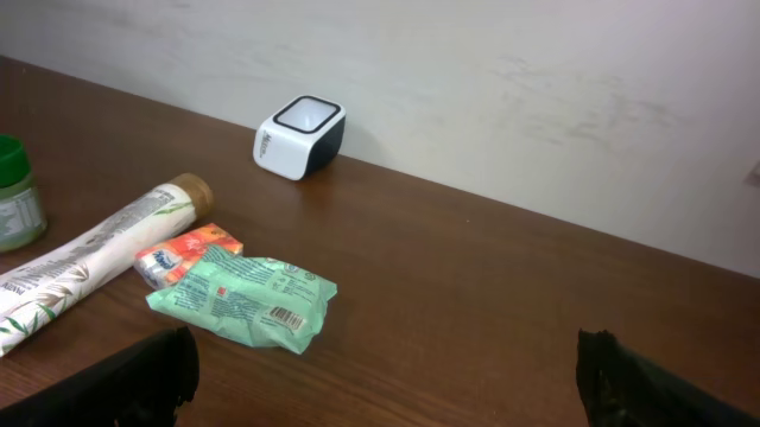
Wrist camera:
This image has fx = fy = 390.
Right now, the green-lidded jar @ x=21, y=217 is 15 in from the gripper tips.
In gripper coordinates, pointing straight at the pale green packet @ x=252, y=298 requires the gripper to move down.
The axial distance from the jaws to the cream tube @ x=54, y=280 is 6 in.
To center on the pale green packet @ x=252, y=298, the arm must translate left.
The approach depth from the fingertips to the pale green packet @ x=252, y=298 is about 6 in.
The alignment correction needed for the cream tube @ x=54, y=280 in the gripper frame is 9 in to the left and 3 in down.
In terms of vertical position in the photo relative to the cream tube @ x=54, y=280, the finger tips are further down.
